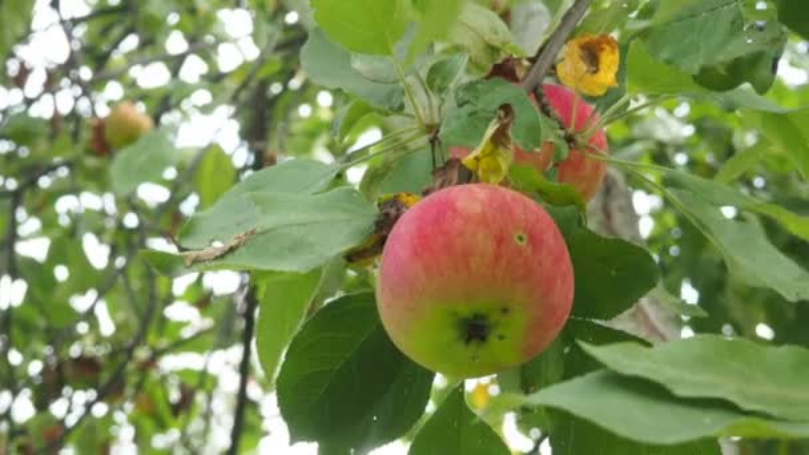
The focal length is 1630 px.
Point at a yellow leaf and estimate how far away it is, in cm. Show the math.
Location: (590, 64)
Endpoints: (568, 85), (614, 39)
Size in the image = √((614 − 568)² + (85 − 39)²) = 65 px
True size ≈ 2.4 cm
Distance = focal length × true size ÷ size in the image = 1630 × 2.4 ÷ 65 = 60.2 cm
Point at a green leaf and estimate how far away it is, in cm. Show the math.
Location: (282, 229)
Endpoints: (180, 238), (374, 220)
Size in the image = √((374 − 180)² + (238 − 220)²) = 195 px
True size ≈ 6.7 cm
Distance = focal length × true size ÷ size in the image = 1630 × 6.7 ÷ 195 = 56.0 cm
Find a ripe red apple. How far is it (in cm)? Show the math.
Location: (474, 281)
Endpoints: (386, 329), (560, 234)
Size in the image = √((560 − 386)² + (329 − 234)²) = 198 px
True size ≈ 6.5 cm
Distance = focal length × true size ÷ size in the image = 1630 × 6.5 ÷ 198 = 53.5 cm
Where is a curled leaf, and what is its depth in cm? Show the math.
Location: (494, 149)
Endpoints: (482, 181), (510, 105)
Size in the image = √((510 − 482)² + (181 − 105)²) = 81 px
True size ≈ 2.8 cm
Distance = focal length × true size ÷ size in the image = 1630 × 2.8 ÷ 81 = 56.3 cm
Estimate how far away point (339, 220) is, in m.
0.565
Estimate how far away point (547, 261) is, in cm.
53.9
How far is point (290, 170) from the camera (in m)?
0.625
